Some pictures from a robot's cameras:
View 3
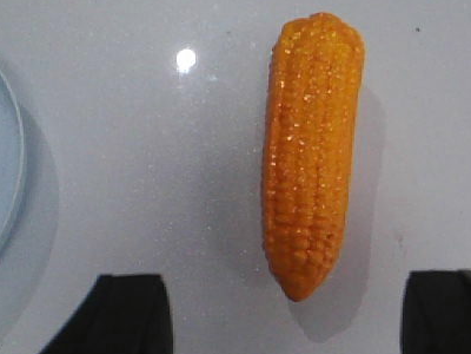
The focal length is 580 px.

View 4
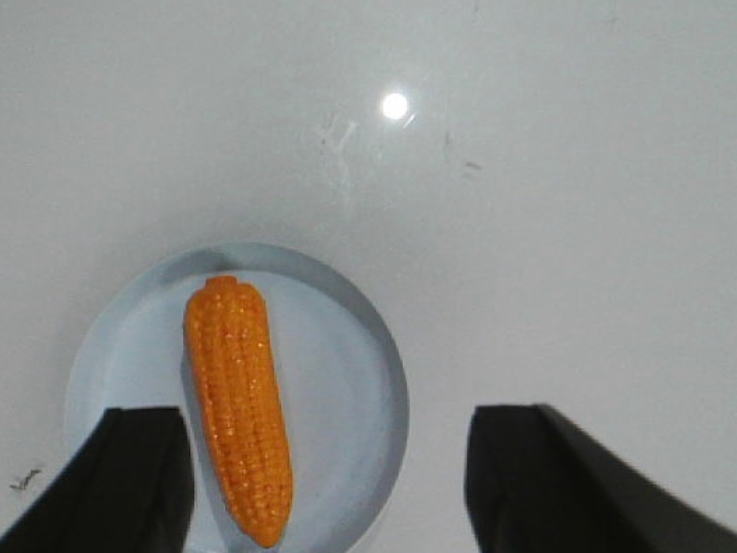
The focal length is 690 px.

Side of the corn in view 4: left.
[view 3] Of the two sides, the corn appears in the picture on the right.
